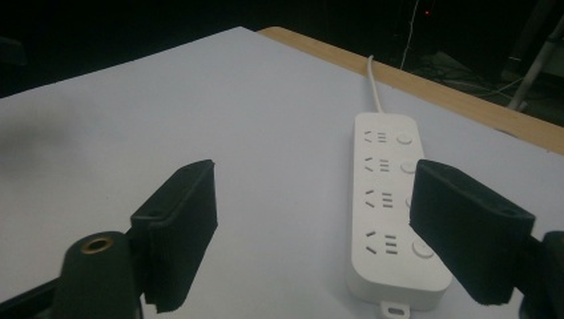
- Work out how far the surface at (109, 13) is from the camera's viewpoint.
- 0.545 m
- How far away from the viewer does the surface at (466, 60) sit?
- 1.790 m
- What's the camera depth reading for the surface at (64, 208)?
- 0.282 m
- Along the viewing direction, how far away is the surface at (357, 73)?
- 0.472 m
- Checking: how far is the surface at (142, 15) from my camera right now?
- 0.589 m
